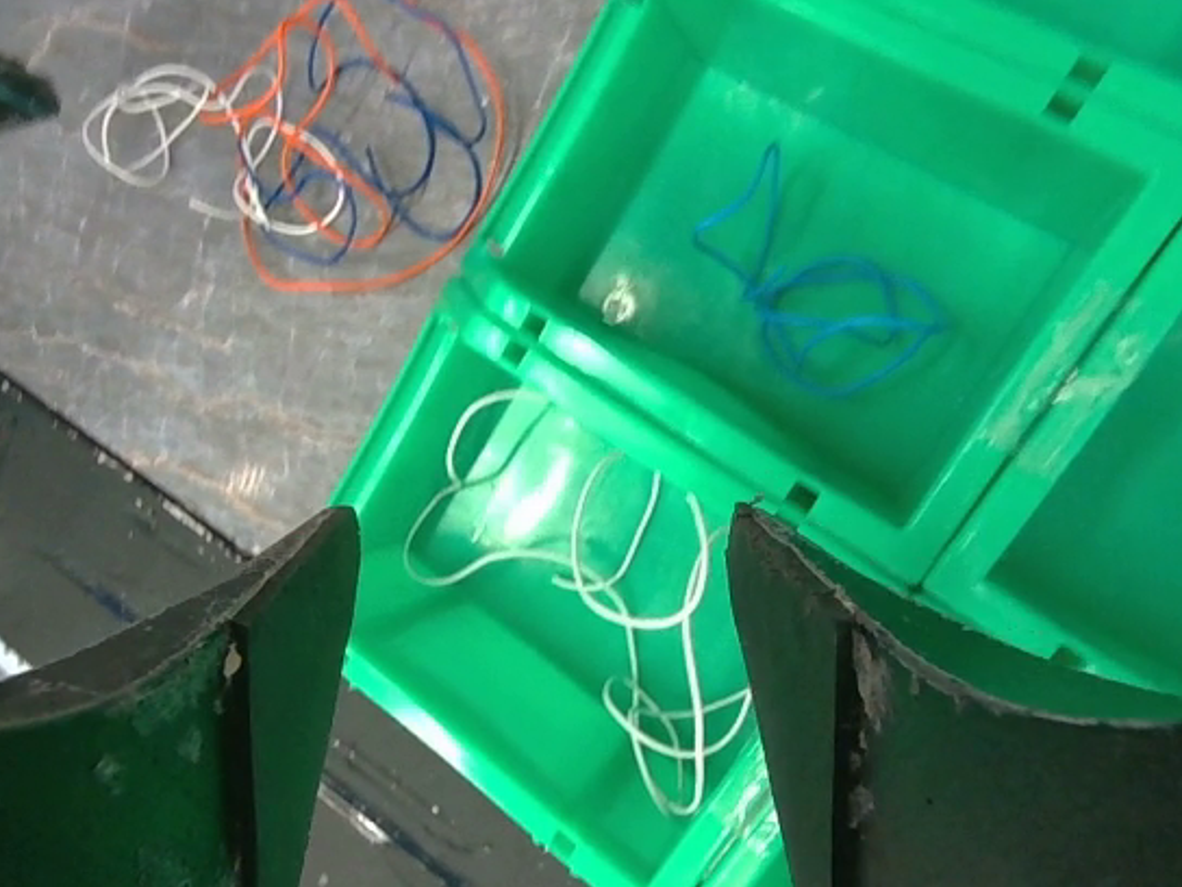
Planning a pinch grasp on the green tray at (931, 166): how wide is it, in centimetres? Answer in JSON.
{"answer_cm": 11.3}

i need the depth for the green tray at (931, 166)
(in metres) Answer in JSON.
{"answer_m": 0.269}

